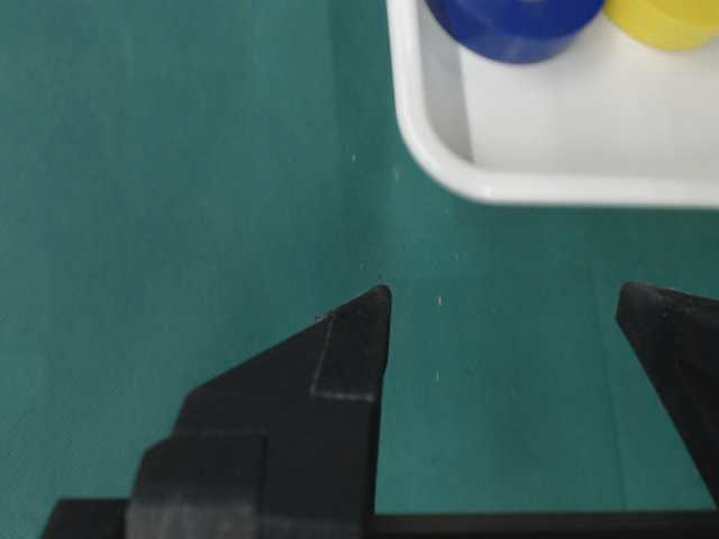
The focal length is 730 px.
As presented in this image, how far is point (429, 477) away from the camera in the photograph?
0.25 m

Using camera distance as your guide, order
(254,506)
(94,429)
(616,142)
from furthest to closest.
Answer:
1. (616,142)
2. (94,429)
3. (254,506)

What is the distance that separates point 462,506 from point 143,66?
19.9 cm

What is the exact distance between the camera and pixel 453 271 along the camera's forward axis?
0.28 meters

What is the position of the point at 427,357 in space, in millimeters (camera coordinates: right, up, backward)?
(26, -28, -267)

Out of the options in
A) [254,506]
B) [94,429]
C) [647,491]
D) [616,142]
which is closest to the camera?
[254,506]

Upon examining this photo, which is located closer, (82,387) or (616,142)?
(82,387)

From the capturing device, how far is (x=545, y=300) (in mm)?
284

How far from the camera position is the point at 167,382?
0.24m

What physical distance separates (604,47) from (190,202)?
0.628ft

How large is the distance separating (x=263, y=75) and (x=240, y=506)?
0.23 m

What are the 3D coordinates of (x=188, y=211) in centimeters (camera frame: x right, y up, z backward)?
(-6.0, 2.5, -26.3)

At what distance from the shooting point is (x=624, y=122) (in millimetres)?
312

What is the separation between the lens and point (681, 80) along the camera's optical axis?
323mm

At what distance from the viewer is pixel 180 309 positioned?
0.25 meters

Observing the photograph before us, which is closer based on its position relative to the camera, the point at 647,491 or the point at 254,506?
the point at 254,506

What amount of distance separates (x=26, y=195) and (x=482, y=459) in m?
0.18

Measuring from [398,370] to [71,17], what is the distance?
17.9 centimetres

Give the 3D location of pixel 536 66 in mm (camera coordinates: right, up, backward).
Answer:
(77, 90, -309)

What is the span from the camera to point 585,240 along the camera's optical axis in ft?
0.97

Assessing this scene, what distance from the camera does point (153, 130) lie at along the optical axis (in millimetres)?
268

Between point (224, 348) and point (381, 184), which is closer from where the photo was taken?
point (224, 348)

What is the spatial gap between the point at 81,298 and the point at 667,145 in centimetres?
24.6
